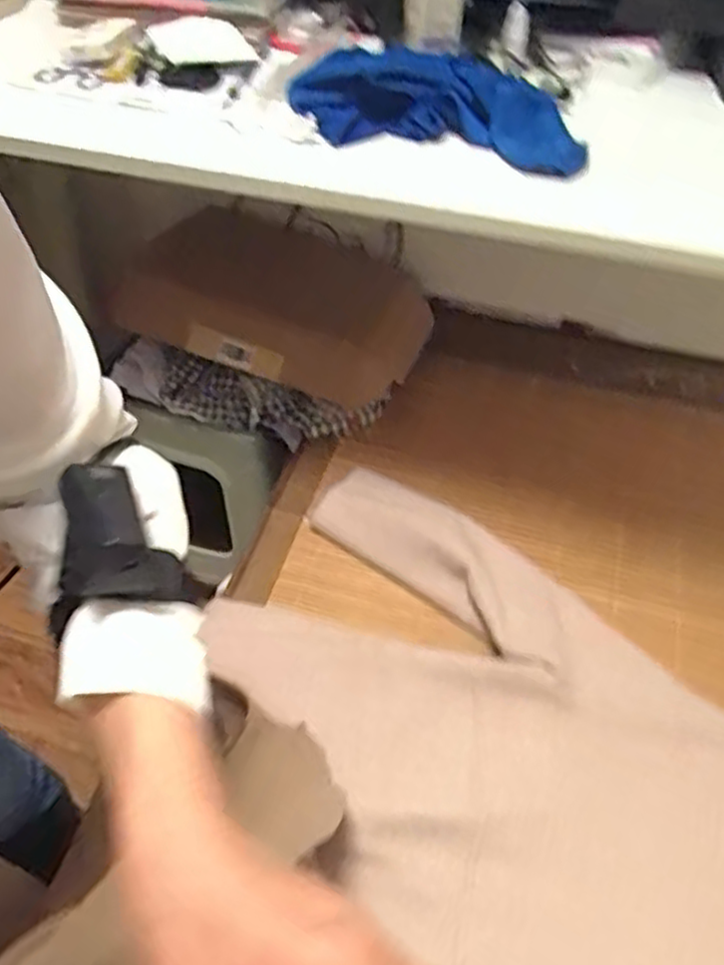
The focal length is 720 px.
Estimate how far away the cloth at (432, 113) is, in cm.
60.6
